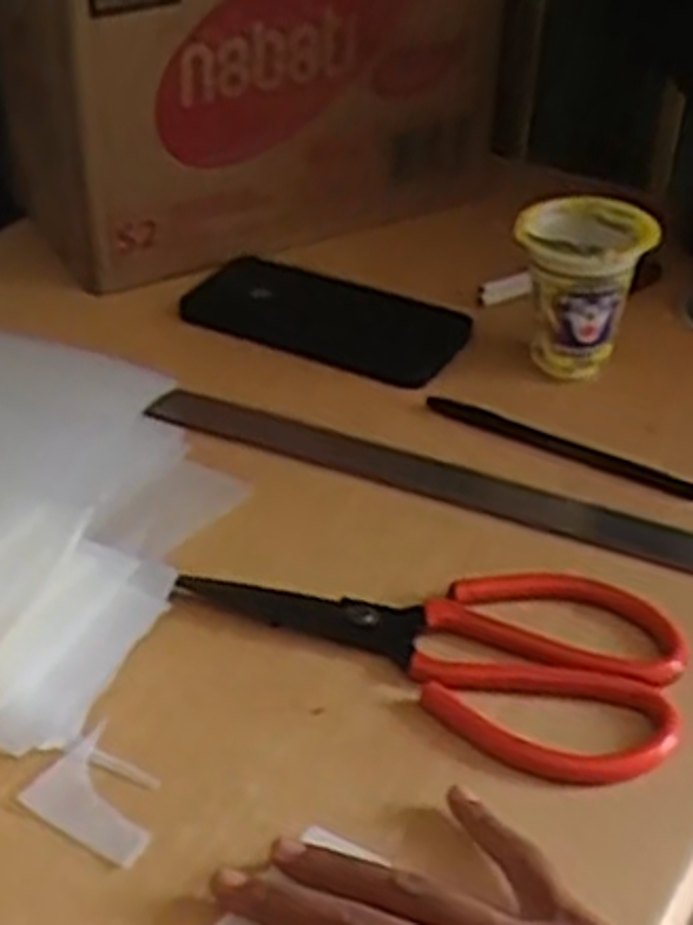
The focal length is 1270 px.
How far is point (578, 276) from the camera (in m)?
0.647
